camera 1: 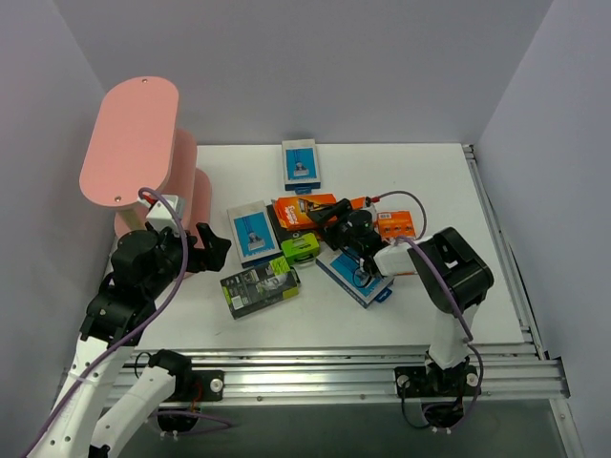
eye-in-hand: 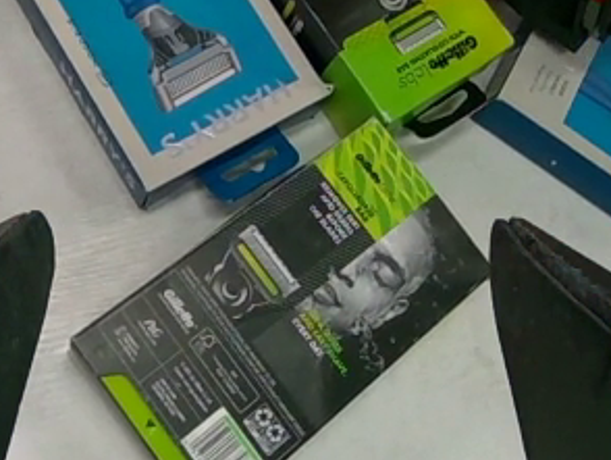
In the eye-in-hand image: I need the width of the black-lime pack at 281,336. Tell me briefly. Around 10 centimetres, I'd say.
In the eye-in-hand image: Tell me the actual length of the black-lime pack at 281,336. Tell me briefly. Around 18 centimetres long.
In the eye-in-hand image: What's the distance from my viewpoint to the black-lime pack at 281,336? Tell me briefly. Looks like 36 centimetres.
